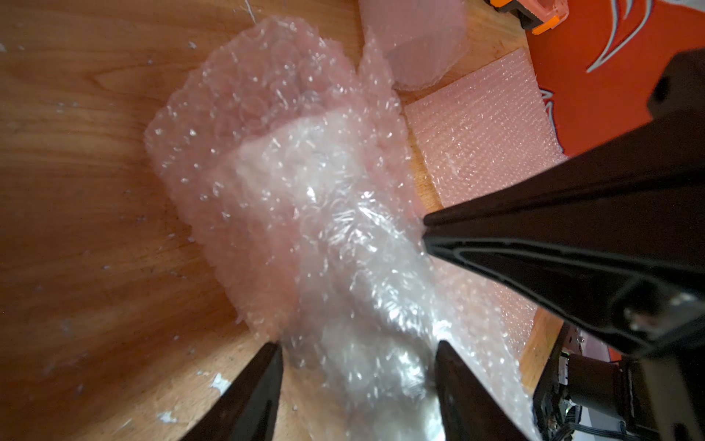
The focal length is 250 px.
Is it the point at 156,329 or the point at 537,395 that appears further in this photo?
the point at 537,395

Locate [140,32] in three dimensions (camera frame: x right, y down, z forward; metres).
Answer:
(-0.102, -0.081, 0.116)

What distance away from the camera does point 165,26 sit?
123 mm

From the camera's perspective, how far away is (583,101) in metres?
0.503

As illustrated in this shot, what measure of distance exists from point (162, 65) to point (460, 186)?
0.253m

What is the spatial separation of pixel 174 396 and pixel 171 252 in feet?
0.194

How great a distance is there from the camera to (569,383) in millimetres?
368

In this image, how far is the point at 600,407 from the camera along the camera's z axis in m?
0.342

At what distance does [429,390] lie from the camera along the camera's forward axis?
97mm

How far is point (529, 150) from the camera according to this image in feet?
1.303

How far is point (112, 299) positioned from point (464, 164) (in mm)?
291

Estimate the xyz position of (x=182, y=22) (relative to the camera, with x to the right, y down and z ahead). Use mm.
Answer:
(-90, -93, 127)

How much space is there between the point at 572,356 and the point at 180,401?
1.680 feet

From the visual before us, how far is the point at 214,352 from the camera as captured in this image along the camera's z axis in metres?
0.119

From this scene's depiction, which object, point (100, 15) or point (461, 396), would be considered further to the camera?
point (100, 15)

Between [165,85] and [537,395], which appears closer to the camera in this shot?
[165,85]

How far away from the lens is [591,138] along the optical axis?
0.507 meters
